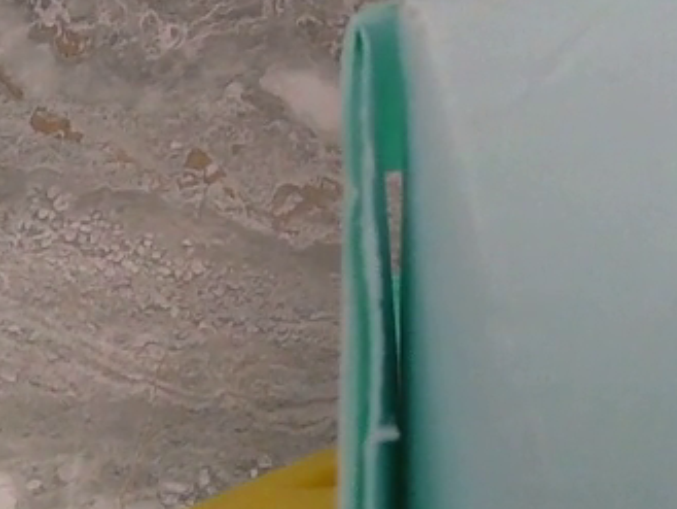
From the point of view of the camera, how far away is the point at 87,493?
18.7cm

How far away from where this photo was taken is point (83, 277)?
0.189 meters

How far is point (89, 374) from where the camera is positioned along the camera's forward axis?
18.8 cm

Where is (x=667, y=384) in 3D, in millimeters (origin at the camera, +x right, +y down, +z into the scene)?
(26, 10, 63)

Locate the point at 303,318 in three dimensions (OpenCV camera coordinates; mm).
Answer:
(-8, 15, 194)

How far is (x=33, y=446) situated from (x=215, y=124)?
0.269 ft

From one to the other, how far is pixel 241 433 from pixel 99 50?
95 millimetres

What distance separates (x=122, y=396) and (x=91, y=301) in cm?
2.2

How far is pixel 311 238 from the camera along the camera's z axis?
7.70 inches

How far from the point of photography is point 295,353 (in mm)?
194

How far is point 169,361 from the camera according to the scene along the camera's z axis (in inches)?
7.49

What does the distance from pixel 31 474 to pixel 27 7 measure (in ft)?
0.347

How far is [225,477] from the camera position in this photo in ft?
0.625

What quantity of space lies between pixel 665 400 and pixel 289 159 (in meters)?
0.143

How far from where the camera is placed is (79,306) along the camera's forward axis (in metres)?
0.188

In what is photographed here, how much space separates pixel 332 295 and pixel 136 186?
0.052 meters

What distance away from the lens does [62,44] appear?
191mm

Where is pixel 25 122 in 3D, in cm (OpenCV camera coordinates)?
(-7.1, -3.1, 18.9)
